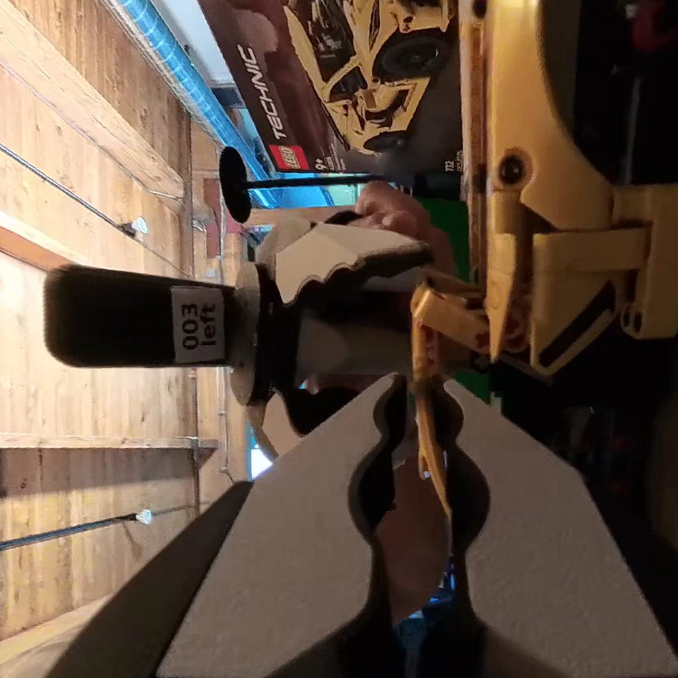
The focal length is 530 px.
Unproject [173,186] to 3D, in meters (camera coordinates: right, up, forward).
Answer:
(-1.459, 1.324, 5.636)

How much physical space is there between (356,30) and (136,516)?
185.39 inches

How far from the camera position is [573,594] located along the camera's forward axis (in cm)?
6.4

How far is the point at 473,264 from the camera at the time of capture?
7.38 inches

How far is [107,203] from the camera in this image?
16.526 ft

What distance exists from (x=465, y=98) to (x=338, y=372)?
134mm

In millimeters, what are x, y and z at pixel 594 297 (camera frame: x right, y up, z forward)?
(56, 8, 110)

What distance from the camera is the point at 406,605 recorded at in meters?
0.358

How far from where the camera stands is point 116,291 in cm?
26.8

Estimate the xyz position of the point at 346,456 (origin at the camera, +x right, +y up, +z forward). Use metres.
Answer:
(0.002, -0.023, 0.100)

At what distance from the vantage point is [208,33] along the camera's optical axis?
220.11 inches

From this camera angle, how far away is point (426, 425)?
0.148 m

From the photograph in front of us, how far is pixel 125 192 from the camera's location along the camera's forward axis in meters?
5.321

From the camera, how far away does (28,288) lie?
4037mm
